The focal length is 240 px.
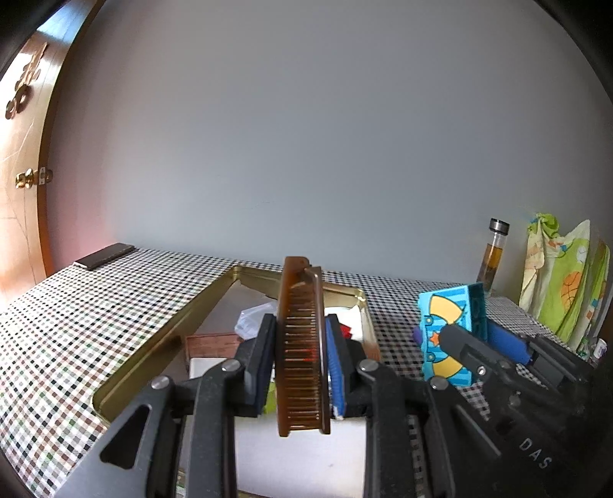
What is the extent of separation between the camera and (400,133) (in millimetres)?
416

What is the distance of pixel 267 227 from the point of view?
0.481 meters

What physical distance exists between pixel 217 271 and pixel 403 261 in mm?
407

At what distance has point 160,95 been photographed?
36.6cm

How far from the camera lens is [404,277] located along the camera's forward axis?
0.523 meters

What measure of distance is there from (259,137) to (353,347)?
44.7cm

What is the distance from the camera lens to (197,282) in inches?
14.09

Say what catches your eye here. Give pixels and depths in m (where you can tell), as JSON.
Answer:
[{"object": "patterned cloth", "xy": [563, 279]}, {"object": "brown comb", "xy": [302, 344], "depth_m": 0.110}, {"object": "gold metal tray", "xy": [161, 337], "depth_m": 0.163}]

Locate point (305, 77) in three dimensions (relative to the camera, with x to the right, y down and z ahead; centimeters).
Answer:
(1.0, -38.0, 37.8)

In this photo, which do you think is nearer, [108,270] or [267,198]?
[108,270]

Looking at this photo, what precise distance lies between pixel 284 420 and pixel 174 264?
39.8 cm

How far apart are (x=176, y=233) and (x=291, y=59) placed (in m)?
0.465

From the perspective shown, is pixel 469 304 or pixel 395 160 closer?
pixel 469 304

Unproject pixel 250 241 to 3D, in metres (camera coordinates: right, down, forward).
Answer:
(-0.105, -0.042, 0.487)

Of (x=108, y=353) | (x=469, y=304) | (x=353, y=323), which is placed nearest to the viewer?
(x=469, y=304)

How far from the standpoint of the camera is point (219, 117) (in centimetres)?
40.0

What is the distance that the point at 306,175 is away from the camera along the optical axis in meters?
0.448

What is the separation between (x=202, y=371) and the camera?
15.2 centimetres
